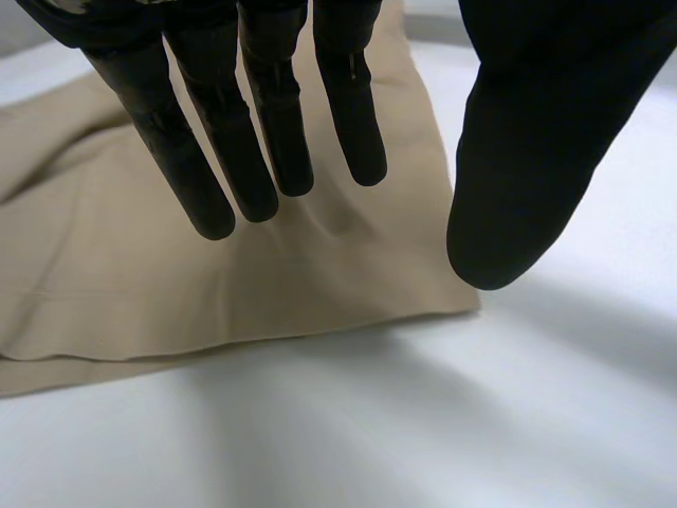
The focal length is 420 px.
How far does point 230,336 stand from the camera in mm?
188

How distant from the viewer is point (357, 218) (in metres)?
0.22

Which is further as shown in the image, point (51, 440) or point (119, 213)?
point (119, 213)

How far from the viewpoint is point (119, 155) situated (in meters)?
0.28

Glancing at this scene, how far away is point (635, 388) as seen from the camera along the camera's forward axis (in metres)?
0.15

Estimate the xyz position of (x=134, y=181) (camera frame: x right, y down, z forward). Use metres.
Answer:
(-0.131, -0.049, 0.264)

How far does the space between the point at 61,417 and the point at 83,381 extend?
0.02 meters

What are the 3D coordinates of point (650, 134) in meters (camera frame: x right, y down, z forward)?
(0.163, -0.065, 0.216)

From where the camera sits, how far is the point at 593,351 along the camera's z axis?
16.5 cm

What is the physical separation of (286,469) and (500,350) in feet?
0.32

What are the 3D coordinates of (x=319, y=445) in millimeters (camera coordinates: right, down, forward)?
(-7, 72, 158)

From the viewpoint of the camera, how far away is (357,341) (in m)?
0.18

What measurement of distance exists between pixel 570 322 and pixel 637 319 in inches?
1.00

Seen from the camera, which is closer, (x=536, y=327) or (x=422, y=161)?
(x=536, y=327)

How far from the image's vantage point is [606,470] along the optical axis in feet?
0.46

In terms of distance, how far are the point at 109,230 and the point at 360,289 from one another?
156 millimetres

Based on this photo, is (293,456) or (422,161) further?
(422,161)

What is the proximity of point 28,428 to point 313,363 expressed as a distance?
0.13 m

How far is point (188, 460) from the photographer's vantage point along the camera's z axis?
16.1 centimetres

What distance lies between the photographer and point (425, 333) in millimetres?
177
